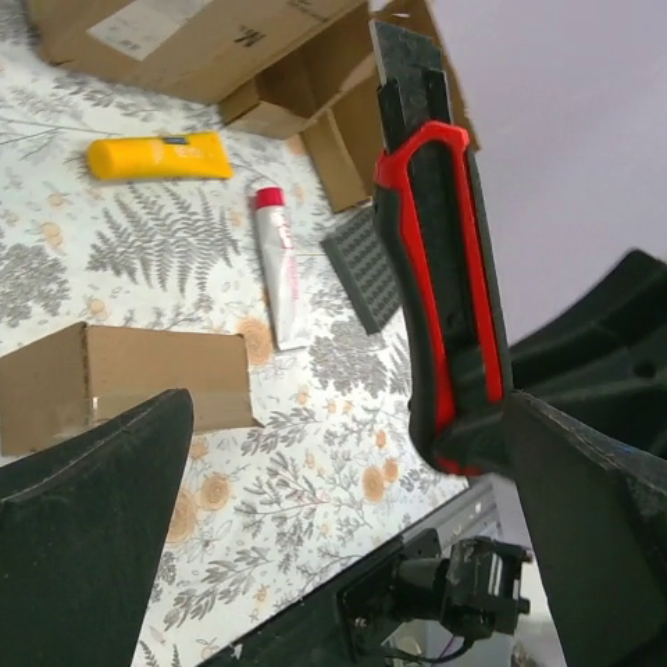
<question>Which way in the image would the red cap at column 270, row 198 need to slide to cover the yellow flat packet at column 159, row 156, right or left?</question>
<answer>Left.</answer>
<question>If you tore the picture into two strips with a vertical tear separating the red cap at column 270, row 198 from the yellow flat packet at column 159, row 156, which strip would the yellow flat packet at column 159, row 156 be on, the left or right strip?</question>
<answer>Left.</answer>
